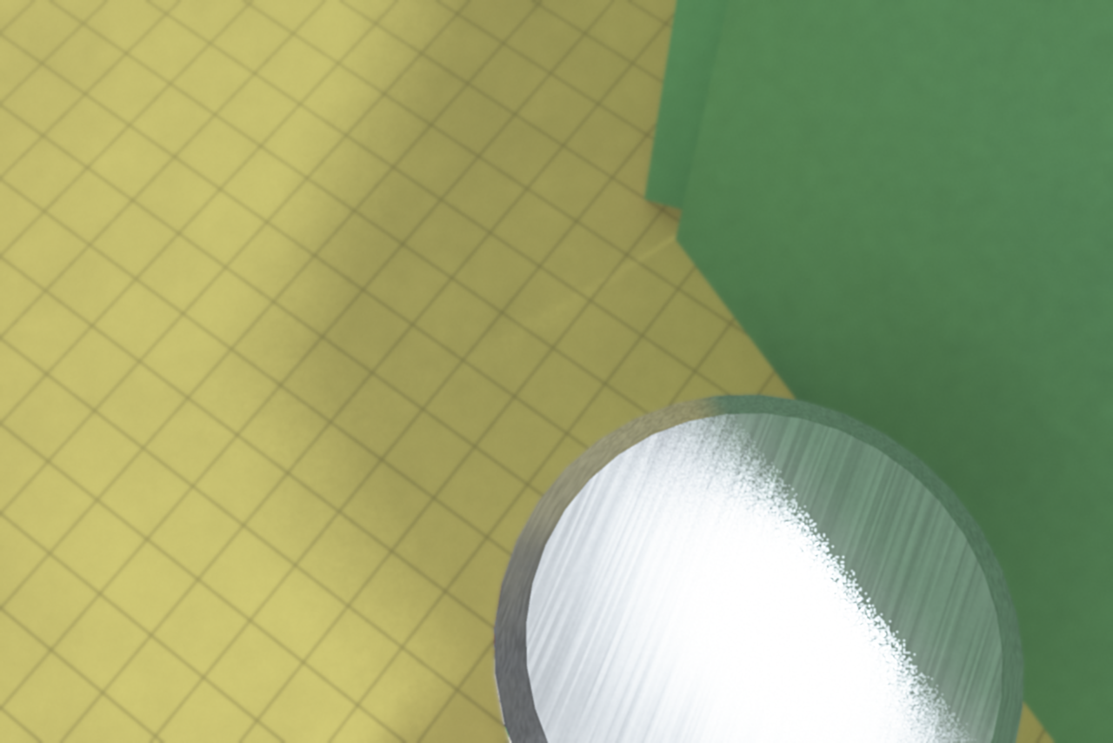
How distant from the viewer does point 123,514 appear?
28.5 centimetres

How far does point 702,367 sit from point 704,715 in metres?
0.153

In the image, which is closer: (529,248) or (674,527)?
(674,527)

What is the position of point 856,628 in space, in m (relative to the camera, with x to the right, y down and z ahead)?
(0.037, 0.031, 0.157)

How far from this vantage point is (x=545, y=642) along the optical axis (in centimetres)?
15.6

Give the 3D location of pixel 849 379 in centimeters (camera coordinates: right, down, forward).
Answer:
(6.0, 0.2, 26.4)

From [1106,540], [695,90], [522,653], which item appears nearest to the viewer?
[522,653]

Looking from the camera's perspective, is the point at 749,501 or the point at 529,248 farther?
the point at 529,248

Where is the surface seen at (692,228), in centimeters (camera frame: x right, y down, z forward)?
(3.1, -3.3, 29.7)

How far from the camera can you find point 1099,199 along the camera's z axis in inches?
6.49

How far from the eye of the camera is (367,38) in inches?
12.97

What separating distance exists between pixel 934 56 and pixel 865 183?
38 millimetres

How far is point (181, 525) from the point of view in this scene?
0.933ft

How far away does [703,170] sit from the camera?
0.896 ft

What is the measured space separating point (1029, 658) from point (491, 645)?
0.363 ft

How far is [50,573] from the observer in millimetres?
280

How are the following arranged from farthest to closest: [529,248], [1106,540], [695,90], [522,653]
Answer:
[529,248], [695,90], [1106,540], [522,653]

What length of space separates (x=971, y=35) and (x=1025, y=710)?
0.531 ft

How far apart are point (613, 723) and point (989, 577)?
5.1 cm

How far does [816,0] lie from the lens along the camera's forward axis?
198 mm

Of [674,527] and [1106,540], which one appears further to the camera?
[1106,540]

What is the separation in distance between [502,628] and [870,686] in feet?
0.148

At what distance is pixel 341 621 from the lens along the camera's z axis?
0.278 meters
